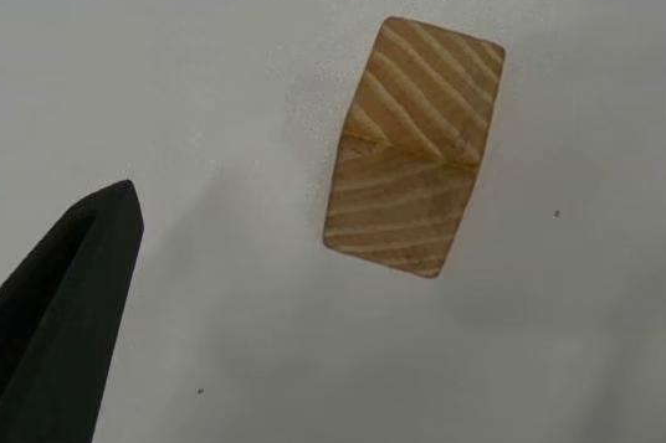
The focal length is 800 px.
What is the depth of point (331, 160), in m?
0.161
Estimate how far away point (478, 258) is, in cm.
16.2
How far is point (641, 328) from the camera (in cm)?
16.3
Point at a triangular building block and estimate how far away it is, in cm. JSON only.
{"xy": [414, 145], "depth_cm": 13.7}
